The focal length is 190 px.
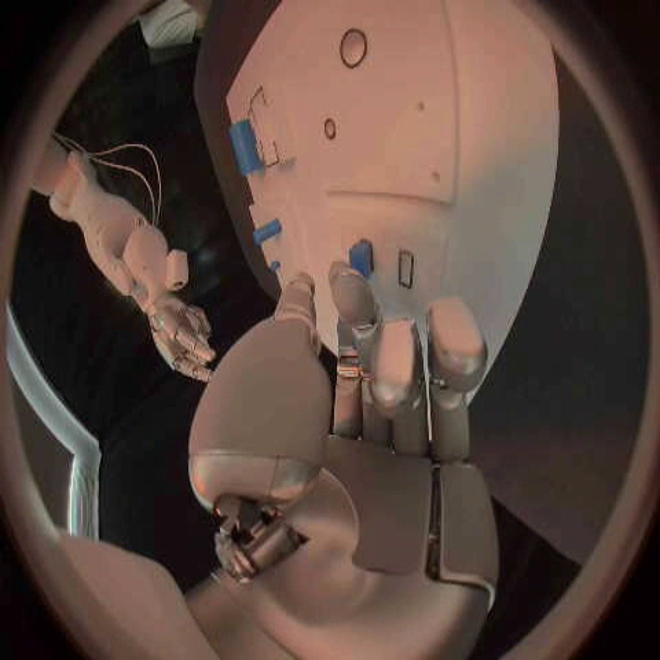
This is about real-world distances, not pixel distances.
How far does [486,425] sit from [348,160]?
22.3cm

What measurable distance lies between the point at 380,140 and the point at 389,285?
3.51 inches

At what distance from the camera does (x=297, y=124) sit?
126mm

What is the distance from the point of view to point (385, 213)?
0.12 metres

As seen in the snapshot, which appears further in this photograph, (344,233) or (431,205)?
(344,233)

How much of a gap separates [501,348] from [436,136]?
0.392ft

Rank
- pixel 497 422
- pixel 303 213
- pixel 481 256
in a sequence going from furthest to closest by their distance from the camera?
pixel 303 213 > pixel 497 422 > pixel 481 256

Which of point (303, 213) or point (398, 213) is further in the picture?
point (303, 213)

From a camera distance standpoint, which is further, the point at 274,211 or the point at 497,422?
the point at 274,211

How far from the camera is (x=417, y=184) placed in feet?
0.32

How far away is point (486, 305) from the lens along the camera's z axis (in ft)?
0.33

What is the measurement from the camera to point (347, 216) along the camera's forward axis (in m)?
0.15

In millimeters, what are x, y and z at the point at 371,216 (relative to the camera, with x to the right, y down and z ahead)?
(28, -69, 132)

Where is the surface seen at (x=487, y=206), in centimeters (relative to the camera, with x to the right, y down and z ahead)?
(8.6, -5.6, 7.7)

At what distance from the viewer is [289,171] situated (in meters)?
0.17

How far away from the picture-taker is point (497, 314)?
0.10m

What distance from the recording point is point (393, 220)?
0.12m

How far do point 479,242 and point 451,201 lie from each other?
26 mm

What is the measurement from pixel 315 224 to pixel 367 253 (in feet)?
0.23

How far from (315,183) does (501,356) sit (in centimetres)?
19.2

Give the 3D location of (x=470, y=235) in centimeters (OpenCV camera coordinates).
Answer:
(8.3, -4.6, 9.1)

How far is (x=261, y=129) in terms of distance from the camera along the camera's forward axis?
15.4 centimetres

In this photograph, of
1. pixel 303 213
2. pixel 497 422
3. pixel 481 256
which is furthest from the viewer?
pixel 303 213
